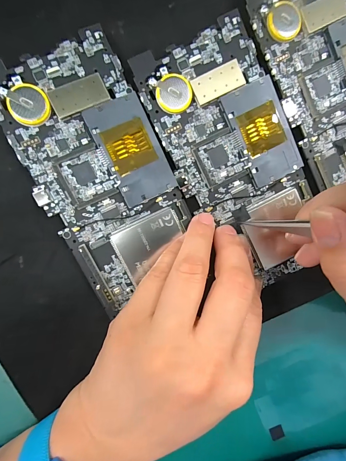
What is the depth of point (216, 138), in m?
0.164
